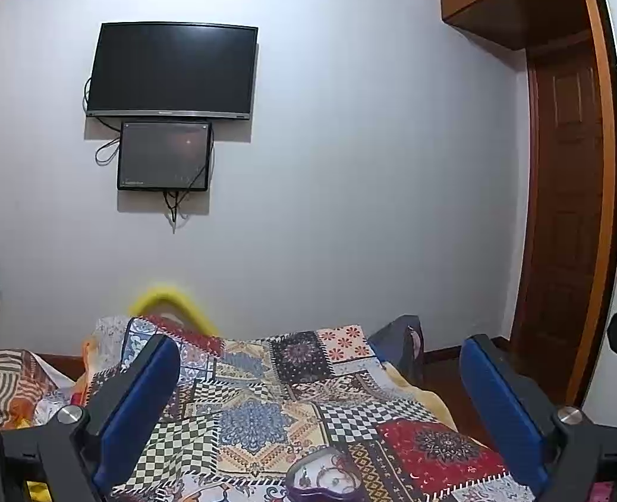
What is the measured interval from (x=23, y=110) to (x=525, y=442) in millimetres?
1890

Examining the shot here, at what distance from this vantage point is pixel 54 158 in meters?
1.292

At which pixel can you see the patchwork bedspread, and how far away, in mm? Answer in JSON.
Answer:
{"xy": [259, 425], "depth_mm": 538}

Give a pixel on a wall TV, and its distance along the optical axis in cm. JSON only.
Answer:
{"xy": [174, 71], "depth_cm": 133.0}

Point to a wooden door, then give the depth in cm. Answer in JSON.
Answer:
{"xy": [565, 223], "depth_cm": 168.8}

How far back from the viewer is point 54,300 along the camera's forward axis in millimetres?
1382

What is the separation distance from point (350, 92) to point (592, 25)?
3.796ft

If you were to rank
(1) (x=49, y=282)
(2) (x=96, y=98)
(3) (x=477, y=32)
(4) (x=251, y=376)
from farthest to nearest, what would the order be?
(3) (x=477, y=32) → (1) (x=49, y=282) → (2) (x=96, y=98) → (4) (x=251, y=376)

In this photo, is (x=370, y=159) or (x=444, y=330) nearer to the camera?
(x=370, y=159)

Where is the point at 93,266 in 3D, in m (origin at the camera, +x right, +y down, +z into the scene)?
(-0.958, 0.074, 1.424)

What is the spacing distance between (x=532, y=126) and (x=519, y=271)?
3.057 ft

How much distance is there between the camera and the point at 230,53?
138.5 centimetres

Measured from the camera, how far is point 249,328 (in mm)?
1684

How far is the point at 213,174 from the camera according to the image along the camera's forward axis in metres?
1.521

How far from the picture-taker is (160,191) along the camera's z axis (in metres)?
1.433

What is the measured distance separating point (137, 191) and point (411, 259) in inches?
54.38

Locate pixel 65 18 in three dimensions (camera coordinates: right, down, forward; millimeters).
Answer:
(-1162, -1074, 1168)

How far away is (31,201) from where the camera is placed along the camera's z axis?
128.3 centimetres

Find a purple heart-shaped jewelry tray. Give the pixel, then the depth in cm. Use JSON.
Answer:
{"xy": [324, 478], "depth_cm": 42.3}

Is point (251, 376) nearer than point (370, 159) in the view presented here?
Yes

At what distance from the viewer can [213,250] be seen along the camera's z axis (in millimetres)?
1576
